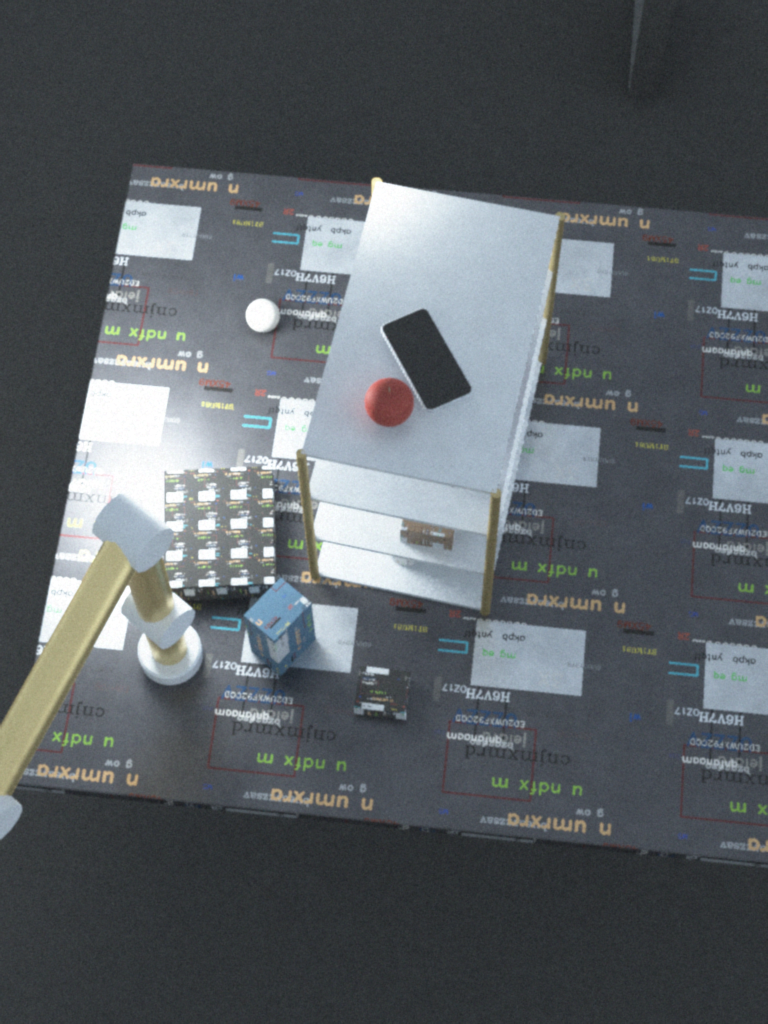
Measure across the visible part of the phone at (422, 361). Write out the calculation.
True size ~ 7.5 cm
Edges: (404, 372), (449, 347)
Size in the image = sqrt((449 - 404)**2 + (372 - 347)**2) = 51 px
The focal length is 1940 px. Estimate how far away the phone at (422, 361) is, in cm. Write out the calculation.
Depth = focal length * true size / size in the image = 1940 * 7.5 / 51 = 285.3 cm
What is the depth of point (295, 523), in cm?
318.7
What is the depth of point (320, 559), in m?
3.150
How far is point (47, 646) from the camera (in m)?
2.632
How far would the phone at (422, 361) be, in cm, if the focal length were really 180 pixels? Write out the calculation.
Depth = focal length * true size / size in the image = 180 * 7.5 / 51 = 26.5 cm
